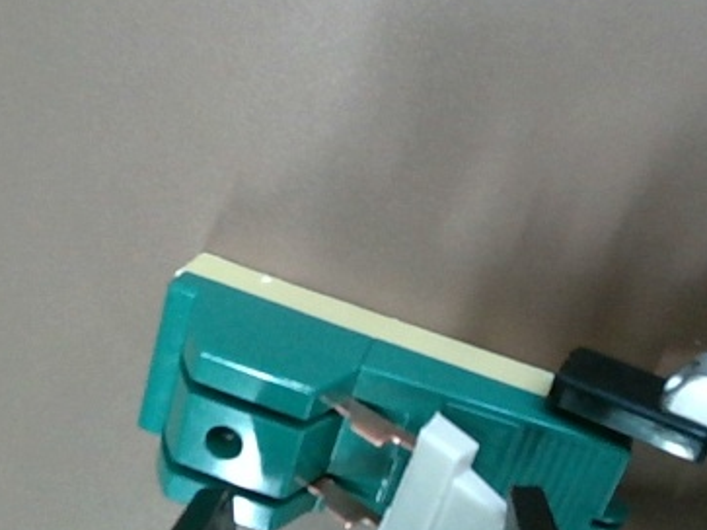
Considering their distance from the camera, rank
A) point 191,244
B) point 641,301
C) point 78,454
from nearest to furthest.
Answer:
point 641,301
point 191,244
point 78,454

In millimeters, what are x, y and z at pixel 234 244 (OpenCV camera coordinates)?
(-31, -5, 200)

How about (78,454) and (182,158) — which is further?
(78,454)

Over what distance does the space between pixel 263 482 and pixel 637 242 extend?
0.339 ft

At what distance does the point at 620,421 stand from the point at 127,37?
149mm

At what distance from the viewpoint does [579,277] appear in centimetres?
18.3

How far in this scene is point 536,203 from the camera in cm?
18.0

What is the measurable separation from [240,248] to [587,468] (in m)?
0.102

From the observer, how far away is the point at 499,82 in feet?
0.572

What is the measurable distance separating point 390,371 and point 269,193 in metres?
0.057

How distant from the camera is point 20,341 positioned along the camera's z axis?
0.222m

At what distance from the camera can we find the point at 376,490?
0.576 feet

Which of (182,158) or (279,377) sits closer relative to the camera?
(279,377)

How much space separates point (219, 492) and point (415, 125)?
0.094 meters

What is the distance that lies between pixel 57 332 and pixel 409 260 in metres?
0.103

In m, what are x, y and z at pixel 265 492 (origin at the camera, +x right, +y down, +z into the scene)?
(-0.019, 0.050, 0.167)

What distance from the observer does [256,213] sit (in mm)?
196

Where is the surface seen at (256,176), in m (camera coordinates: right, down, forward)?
(-0.024, -0.022, 0.193)

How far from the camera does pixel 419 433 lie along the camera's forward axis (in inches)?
6.62

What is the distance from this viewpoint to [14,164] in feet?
0.680

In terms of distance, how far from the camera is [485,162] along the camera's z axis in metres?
0.180

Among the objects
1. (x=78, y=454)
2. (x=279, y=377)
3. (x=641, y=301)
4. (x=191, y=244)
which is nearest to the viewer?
(x=279, y=377)

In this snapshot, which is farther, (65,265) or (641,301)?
(65,265)
